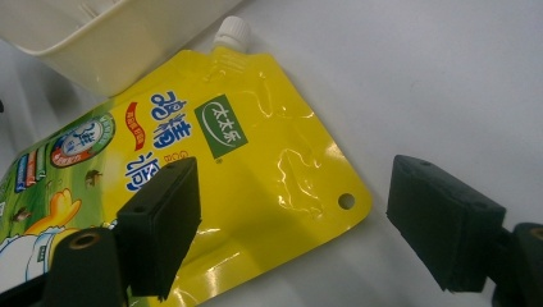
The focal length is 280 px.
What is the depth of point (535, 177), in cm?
10.7
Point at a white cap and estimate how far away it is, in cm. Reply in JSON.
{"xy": [228, 28], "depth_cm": 16.5}
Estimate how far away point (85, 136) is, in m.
0.162
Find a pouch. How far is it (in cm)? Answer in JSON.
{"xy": [256, 128], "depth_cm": 13.8}
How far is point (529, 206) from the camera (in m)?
0.103
